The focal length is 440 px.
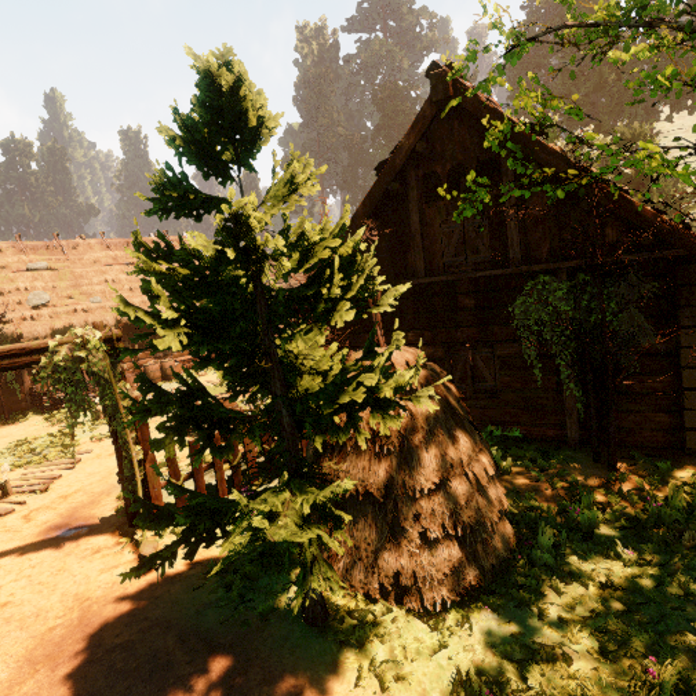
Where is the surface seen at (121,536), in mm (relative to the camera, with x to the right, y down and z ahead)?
(-4017, 3313, 7921)

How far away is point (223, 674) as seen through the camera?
4.97 m

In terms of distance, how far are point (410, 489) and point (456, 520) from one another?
0.75 meters

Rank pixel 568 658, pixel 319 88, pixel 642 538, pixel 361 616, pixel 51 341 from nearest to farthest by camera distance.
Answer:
pixel 568 658, pixel 361 616, pixel 642 538, pixel 51 341, pixel 319 88

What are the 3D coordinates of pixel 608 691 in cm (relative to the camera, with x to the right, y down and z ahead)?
(257, 336, 468)

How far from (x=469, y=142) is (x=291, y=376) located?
6.84 meters

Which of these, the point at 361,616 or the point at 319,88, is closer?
the point at 361,616

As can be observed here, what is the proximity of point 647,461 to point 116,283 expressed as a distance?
23.4 metres

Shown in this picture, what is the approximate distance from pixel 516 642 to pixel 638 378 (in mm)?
5677

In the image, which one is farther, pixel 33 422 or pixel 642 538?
pixel 33 422

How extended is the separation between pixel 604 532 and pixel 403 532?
3313 mm

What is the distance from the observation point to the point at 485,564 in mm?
6089

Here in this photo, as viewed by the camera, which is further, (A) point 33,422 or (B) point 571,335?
(A) point 33,422

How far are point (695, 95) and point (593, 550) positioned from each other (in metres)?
63.6

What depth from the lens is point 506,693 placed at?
467cm

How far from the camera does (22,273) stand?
66.8ft

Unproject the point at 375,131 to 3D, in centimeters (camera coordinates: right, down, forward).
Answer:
(412, -3280, 6462)

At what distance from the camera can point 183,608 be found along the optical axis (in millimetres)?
5972

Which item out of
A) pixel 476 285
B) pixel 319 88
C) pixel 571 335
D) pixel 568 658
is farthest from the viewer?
pixel 319 88

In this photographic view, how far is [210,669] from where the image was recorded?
502 centimetres

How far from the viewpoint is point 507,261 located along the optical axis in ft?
31.3

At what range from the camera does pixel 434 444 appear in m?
6.08

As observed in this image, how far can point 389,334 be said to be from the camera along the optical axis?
1067cm
